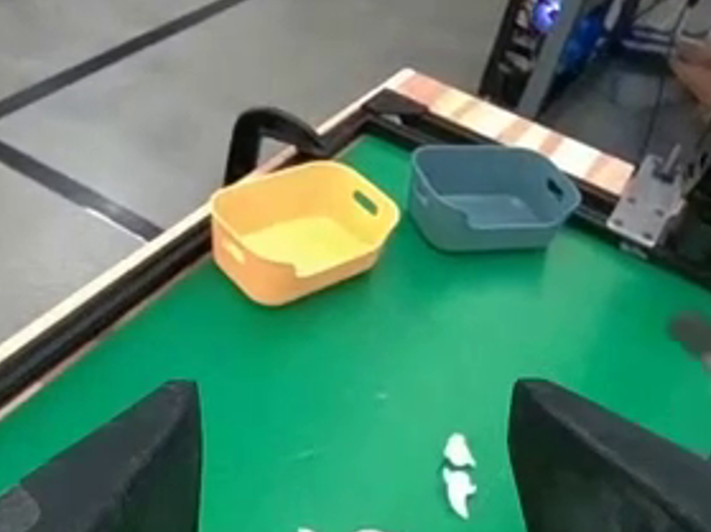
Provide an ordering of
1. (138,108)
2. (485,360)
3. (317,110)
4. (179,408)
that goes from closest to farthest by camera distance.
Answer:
1. (179,408)
2. (485,360)
3. (138,108)
4. (317,110)

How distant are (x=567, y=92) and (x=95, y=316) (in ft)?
9.302

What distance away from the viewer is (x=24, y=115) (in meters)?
2.477

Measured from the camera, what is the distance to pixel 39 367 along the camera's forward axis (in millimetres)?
580

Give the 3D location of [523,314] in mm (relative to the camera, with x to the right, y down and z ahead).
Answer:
(152, 45, 776)

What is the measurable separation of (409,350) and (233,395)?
0.164 m

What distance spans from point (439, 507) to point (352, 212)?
30.4 cm

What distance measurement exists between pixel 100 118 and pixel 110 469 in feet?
8.696

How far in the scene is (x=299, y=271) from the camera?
678 mm

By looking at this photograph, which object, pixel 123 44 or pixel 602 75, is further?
pixel 602 75

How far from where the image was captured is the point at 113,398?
0.583 meters

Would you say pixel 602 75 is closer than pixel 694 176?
No

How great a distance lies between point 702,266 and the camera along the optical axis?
2.915 feet

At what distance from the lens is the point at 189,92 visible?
2.792m

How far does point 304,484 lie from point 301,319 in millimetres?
168

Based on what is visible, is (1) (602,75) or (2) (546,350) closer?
(2) (546,350)

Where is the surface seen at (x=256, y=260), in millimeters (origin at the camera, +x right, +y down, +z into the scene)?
(-82, -4, 670)

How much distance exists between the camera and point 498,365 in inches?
27.98

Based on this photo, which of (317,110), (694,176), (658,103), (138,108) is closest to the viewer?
(694,176)

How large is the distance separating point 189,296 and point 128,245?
1507mm

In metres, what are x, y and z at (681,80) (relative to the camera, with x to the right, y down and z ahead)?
(1.241, -0.712, 3.298)

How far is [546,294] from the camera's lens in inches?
31.92

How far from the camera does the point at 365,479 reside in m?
0.584
